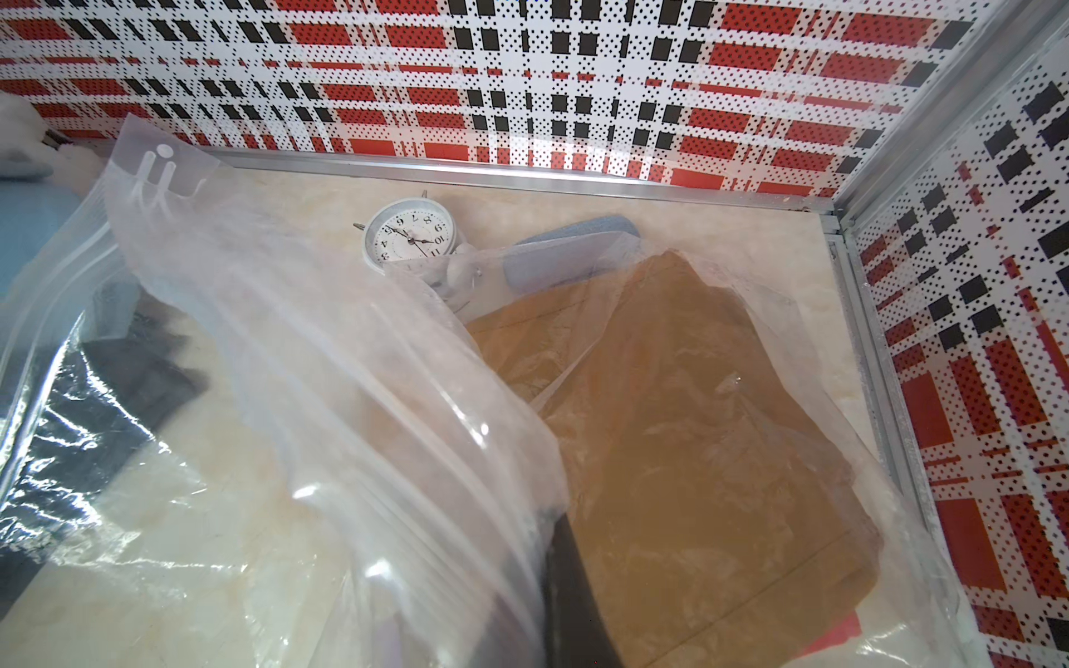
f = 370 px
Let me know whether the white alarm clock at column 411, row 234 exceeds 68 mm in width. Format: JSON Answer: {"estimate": true}
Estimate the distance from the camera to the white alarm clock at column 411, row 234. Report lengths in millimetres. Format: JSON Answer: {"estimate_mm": 428}
